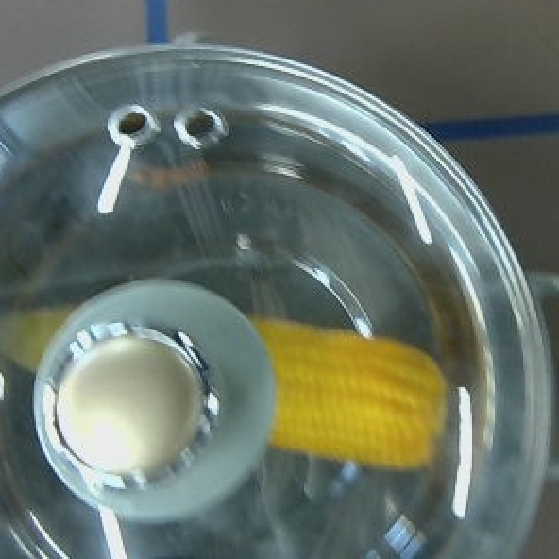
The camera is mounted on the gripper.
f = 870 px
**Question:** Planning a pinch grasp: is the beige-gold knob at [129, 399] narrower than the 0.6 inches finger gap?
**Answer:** No.

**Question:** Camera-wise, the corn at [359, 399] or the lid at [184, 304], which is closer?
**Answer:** The lid.

